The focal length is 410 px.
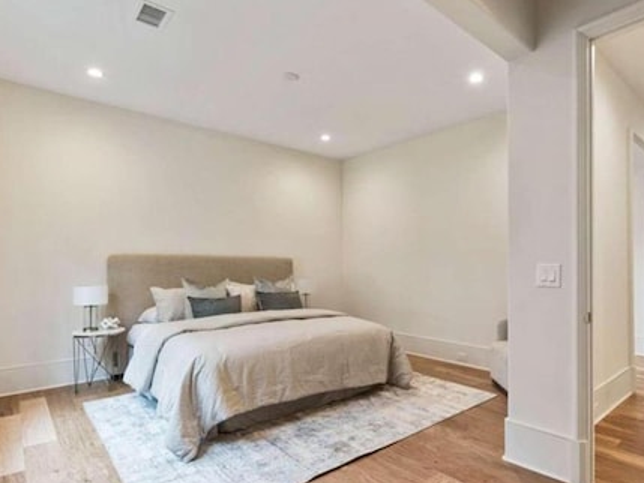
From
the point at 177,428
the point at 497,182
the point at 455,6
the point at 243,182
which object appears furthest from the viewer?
the point at 243,182

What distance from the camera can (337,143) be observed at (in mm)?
5429

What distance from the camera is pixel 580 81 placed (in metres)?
2.00

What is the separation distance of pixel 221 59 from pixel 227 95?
676mm

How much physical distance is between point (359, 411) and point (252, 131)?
3459 mm

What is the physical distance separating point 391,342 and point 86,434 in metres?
2.35

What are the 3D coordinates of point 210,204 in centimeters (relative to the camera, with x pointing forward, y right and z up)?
(505, -126, 41)

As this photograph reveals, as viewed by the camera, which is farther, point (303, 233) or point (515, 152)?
point (303, 233)

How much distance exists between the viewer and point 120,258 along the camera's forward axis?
4.38 metres

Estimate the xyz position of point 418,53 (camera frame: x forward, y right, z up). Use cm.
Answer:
(310, 73, 139)

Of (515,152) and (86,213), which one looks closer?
(515,152)

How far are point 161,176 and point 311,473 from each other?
142 inches

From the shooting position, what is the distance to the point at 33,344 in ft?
13.1

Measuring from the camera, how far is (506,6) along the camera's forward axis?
205 centimetres

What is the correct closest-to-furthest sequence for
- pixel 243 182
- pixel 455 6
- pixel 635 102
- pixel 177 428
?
pixel 455 6 → pixel 177 428 → pixel 635 102 → pixel 243 182

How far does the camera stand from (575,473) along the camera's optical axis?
185cm

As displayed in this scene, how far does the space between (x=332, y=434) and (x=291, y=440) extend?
0.27m

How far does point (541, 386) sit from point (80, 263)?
163 inches

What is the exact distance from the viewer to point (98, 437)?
9.28ft

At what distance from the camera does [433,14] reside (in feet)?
8.54

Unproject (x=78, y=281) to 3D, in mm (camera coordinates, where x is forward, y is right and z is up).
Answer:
(4232, -2283, -402)

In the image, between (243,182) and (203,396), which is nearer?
(203,396)

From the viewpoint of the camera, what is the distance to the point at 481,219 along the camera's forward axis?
170 inches
